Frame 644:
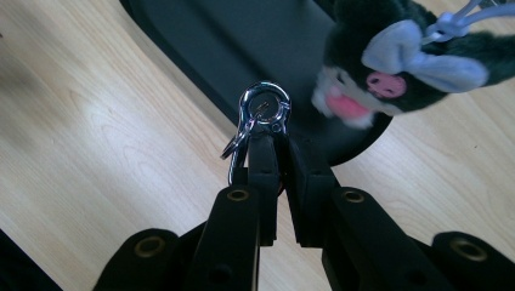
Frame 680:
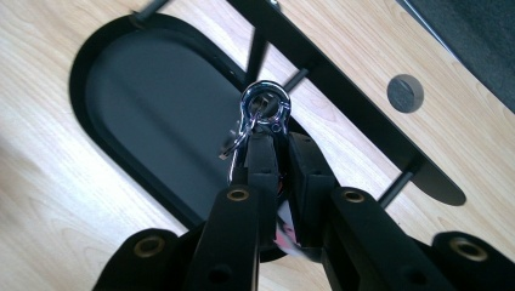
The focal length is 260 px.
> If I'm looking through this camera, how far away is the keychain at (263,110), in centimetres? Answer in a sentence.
It's 13.6 cm away.
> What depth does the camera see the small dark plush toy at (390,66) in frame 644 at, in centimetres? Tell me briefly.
Depth: 12.1 cm.
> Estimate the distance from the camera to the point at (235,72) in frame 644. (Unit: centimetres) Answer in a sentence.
Its depth is about 25.5 cm.
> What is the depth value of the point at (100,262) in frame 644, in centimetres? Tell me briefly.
About 25.2 cm.
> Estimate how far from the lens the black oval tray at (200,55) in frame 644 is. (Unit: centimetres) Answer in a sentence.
The depth is 25.5 cm.
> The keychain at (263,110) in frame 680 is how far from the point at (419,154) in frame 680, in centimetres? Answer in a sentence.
I'd say 7.3 cm.
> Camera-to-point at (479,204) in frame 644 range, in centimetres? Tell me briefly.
26.2 cm or so.
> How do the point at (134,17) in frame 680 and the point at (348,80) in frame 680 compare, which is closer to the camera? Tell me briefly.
The point at (348,80) in frame 680.
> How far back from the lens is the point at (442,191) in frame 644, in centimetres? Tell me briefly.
Around 26.1 cm.
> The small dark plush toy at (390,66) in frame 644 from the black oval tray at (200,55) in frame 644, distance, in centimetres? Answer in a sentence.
It comes to 18.4 cm.
